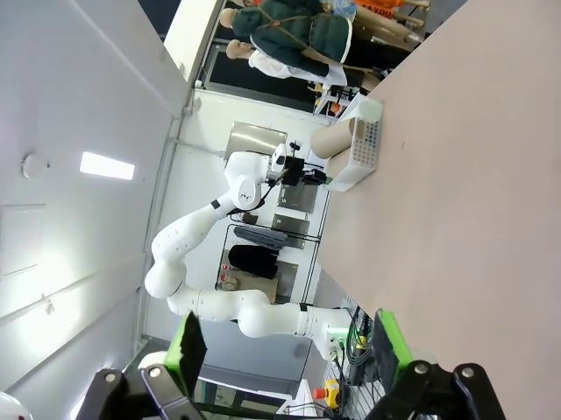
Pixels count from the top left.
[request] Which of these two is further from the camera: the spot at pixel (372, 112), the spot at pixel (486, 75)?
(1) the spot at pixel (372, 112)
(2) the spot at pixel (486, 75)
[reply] 1
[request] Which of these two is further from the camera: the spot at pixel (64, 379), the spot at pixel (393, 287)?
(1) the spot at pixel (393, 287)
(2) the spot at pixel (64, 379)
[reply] 2
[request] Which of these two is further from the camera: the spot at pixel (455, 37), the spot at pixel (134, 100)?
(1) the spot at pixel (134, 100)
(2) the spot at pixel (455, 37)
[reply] 1
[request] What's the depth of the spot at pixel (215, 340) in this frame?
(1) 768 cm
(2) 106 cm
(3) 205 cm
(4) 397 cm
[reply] 4
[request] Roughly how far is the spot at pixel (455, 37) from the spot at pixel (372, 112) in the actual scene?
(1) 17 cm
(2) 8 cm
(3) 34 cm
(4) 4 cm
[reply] 3
